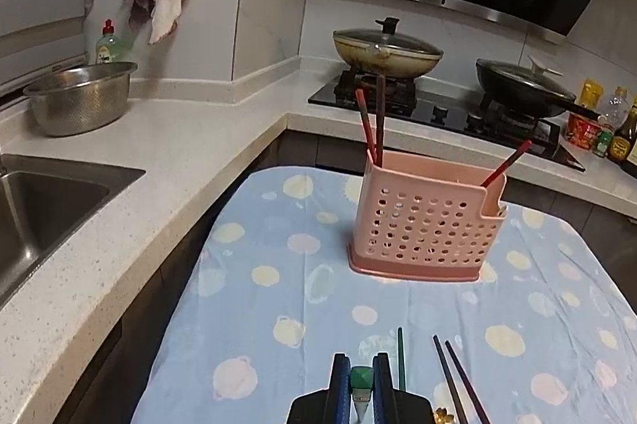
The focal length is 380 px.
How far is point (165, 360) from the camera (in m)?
0.323
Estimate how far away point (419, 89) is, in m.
1.244
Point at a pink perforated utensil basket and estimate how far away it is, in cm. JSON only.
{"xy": [429, 220], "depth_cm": 43.9}
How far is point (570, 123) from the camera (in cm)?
111.1
